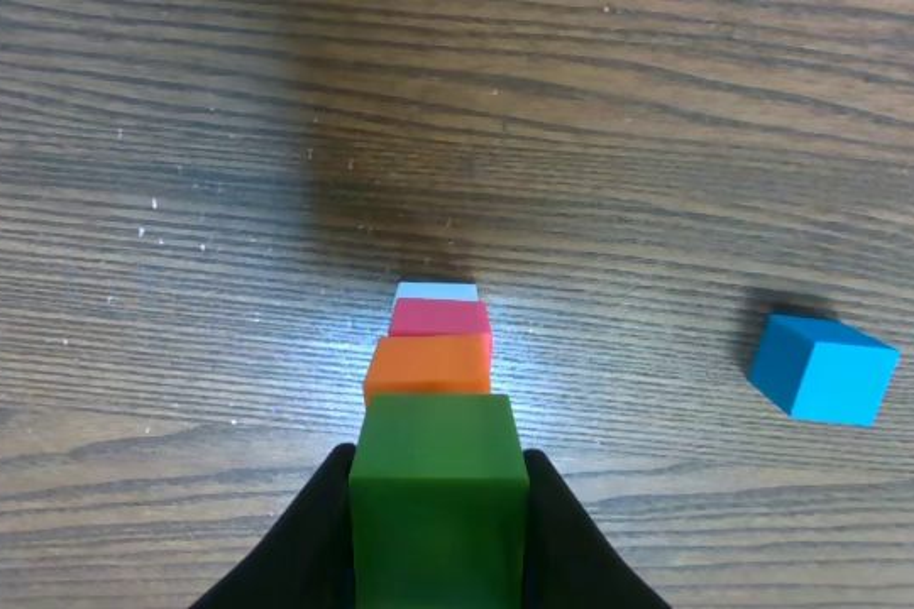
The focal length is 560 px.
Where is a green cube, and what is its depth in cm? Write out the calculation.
Position in the image: (437, 479)
Edges: (351, 501), (525, 501)
Span in pixels = 525 - 351 = 174 px
True span ≈ 2.5 cm
Distance from the camera = focal length · true span / span in pixels = 560 · 2.5 / 174 = 8.0 cm
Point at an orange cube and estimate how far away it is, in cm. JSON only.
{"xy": [422, 364], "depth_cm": 11.8}
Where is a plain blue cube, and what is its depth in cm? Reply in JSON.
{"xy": [825, 366], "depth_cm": 16.5}
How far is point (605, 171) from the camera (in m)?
0.174
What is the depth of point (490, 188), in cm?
17.6
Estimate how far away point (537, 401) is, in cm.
19.8
